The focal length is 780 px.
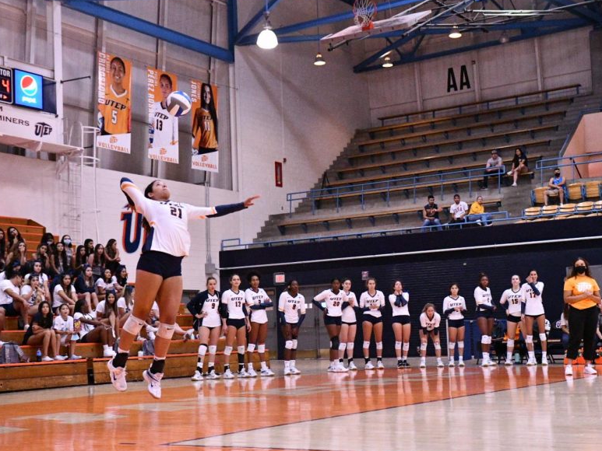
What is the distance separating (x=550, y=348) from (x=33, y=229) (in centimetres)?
1324

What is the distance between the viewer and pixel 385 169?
30816 millimetres

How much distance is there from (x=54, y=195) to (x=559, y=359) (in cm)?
1390

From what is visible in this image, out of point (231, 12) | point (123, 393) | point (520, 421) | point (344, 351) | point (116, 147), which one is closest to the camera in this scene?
point (520, 421)

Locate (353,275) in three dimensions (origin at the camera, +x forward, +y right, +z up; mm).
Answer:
(23553, 1606, -1522)

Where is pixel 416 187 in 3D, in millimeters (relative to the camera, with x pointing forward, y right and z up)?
(27691, 4117, 1377)

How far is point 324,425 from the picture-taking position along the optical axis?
6.72 m

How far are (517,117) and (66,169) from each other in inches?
672

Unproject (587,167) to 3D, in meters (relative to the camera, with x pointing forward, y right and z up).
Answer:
(27.06, 10.05, 2.03)

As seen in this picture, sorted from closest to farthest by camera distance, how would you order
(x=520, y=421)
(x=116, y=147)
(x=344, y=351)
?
(x=520, y=421) < (x=344, y=351) < (x=116, y=147)

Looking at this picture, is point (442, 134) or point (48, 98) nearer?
point (48, 98)

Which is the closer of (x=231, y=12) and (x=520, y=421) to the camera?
(x=520, y=421)

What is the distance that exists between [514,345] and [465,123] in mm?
15458

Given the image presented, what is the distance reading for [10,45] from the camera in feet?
69.8

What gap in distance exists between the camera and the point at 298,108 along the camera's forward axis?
30871 mm

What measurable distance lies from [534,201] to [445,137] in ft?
27.0

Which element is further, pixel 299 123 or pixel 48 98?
pixel 299 123

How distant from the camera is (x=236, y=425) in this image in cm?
699

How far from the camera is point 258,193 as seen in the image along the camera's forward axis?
28.2 meters

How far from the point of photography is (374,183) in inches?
1119

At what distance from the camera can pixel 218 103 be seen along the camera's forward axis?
26902mm

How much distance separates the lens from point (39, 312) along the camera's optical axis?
1474cm

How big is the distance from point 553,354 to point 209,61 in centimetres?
1567
